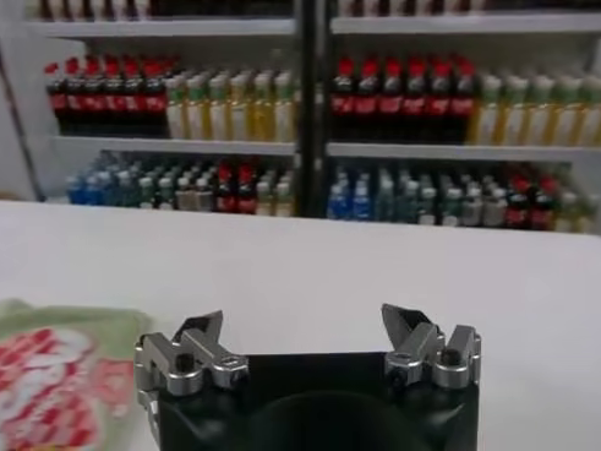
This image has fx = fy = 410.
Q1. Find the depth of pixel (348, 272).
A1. Approx. 0.51 m

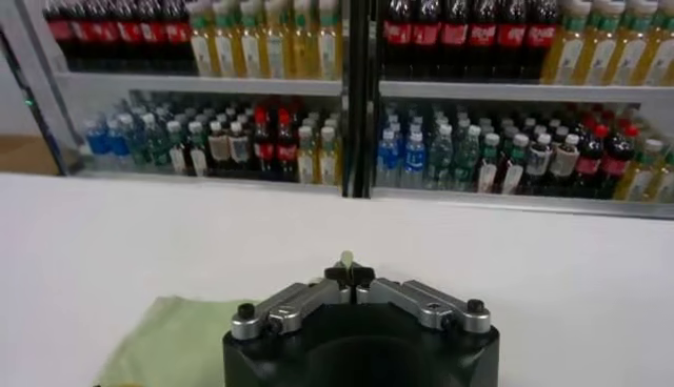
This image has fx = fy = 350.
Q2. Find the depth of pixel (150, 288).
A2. Approx. 0.24 m

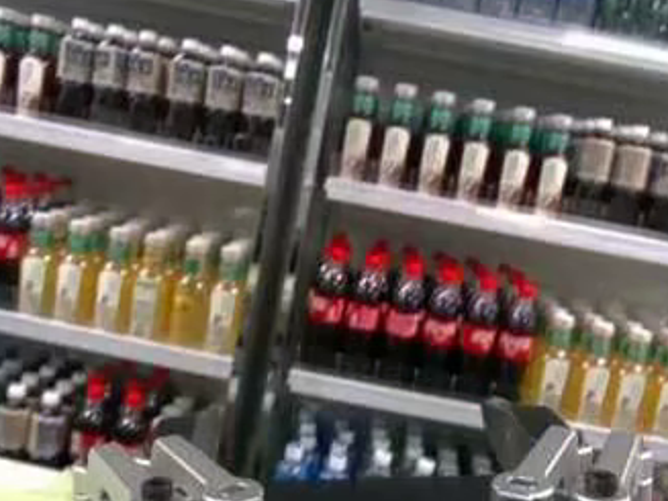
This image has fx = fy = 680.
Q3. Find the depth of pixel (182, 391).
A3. Approx. 1.45 m

